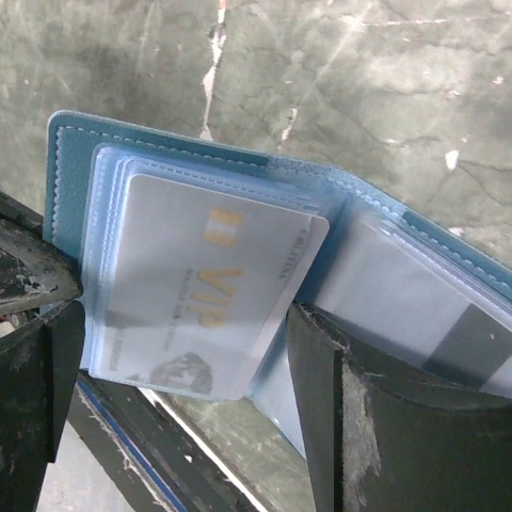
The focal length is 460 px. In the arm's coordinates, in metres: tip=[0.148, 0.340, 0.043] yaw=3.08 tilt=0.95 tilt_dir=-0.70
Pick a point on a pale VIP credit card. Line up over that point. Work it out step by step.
Pale VIP credit card: at (218, 250)
Spot straight below the gripper: (184, 311)
Error right in the image ≈ 0.019 m
Error up in the image ≈ 0.027 m
Image right, in the arm's axes = (cos(yaw), sin(yaw)) = (cos(3.08), sin(3.08)) = (-0.998, 0.062)
Image up, in the arm's axes = (-sin(yaw), cos(yaw)) = (-0.062, -0.998)
Move = error right × image right + error up × image up = 0.019 × (-0.998, 0.062) + 0.027 × (-0.062, -0.998) = (-0.021, -0.026) m
Goal = tip + move = (0.148, 0.340) + (-0.021, -0.026) = (0.127, 0.314) m
Distance to move = √((-0.021)² + (-0.026)²) = 0.033 m
Lined up before the move (within 0.02 m)? 0.033 ≥ 0.02, so no
